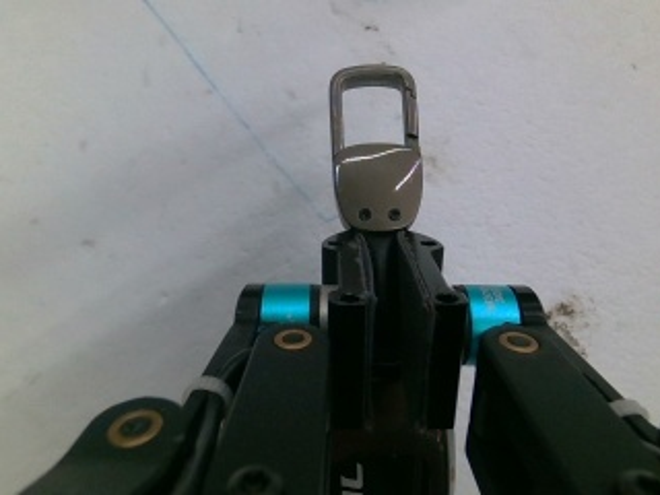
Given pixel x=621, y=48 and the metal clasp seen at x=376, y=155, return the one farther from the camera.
pixel x=621, y=48
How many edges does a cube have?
Twelve edges
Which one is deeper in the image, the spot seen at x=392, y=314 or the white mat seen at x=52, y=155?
white mat
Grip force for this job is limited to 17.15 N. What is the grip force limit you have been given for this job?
The grip force limit is 17.15 N.
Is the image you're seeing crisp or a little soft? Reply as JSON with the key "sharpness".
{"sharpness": "a little soft"}
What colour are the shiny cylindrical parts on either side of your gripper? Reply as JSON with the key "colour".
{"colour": "turquoise blue"}
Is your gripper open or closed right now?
Nearly closed
